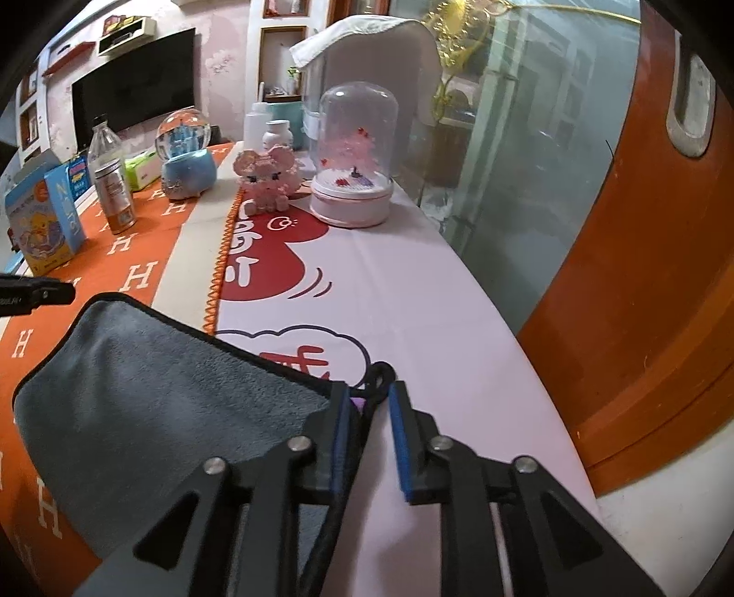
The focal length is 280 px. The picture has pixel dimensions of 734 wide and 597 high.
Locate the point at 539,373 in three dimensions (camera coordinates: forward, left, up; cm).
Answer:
(23.5, -16.8, -5.6)

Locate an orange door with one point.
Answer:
(642,276)

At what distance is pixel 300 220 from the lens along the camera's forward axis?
332mm

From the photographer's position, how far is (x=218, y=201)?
1.172ft

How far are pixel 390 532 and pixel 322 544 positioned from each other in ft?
0.14

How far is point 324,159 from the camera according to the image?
0.29 meters

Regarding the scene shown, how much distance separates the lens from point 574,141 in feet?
0.81

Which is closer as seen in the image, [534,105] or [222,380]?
[222,380]

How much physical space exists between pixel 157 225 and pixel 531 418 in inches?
19.47

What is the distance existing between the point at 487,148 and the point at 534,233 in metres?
0.21

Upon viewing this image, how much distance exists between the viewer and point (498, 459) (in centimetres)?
15.8

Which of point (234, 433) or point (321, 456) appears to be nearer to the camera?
point (321, 456)

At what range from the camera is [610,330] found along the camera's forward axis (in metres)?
0.15

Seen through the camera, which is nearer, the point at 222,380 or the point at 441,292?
the point at 222,380

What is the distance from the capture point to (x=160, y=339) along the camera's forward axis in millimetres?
177

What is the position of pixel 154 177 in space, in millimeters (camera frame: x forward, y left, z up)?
(430, 474, 308)

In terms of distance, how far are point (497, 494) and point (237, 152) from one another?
0.75m

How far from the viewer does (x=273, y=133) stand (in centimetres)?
37.1
